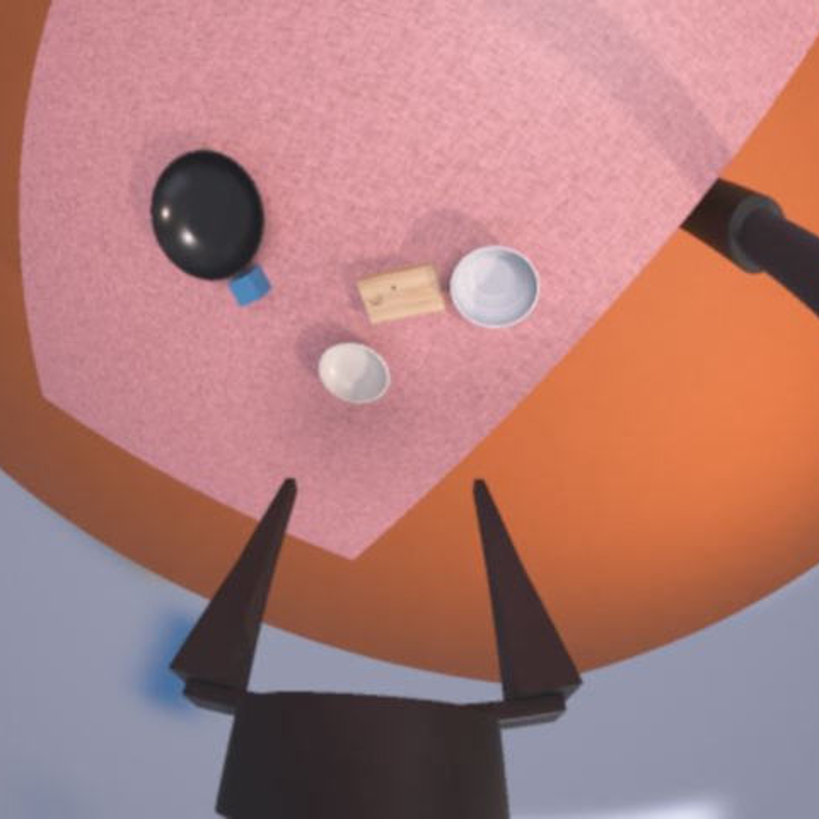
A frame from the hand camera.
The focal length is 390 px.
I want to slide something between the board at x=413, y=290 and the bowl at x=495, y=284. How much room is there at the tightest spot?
Roughly 0.7 inches
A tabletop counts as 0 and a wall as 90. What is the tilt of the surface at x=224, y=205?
Roughly 0 degrees
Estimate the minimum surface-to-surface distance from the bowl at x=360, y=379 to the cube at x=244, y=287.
Roughly 3.7 inches
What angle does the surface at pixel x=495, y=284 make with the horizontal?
Roughly 0 degrees
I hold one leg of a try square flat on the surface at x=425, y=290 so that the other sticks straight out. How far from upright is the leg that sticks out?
Roughly 0 degrees
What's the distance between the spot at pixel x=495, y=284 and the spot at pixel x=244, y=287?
Roughly 10.3 inches
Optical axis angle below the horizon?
Roughly 49 degrees
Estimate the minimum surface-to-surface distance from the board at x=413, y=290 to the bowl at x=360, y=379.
Roughly 1.0 inches
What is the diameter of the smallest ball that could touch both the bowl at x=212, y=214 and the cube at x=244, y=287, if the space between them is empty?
Roughly 0.3 inches
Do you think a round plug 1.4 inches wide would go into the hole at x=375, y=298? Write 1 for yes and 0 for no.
0
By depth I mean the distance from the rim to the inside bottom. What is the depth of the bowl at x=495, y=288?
Roughly 1.2 inches
